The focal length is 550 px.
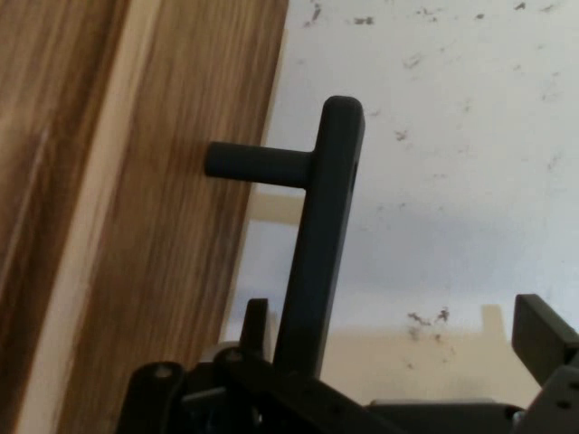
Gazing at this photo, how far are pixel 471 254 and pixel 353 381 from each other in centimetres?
7.6

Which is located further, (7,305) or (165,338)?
(165,338)

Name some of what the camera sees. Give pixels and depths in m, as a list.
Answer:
- handle (326, 226): 0.181 m

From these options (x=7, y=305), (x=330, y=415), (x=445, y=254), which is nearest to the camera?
(x=330, y=415)

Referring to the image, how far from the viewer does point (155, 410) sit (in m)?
0.108

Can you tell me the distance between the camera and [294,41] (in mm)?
284

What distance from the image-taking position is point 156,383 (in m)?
0.117

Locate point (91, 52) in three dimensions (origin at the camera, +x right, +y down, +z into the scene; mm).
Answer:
(-54, -45, 150)

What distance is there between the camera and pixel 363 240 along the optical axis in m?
0.252

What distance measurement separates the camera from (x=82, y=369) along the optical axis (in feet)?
0.523

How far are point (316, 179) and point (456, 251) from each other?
88mm

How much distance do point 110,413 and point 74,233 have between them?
64mm

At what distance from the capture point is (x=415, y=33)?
267mm

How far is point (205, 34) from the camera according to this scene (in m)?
0.202

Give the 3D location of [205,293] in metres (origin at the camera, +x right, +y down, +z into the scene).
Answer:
(-0.036, 0.033, 0.236)

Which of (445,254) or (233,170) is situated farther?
(445,254)

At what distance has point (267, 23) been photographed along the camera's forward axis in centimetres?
26.2
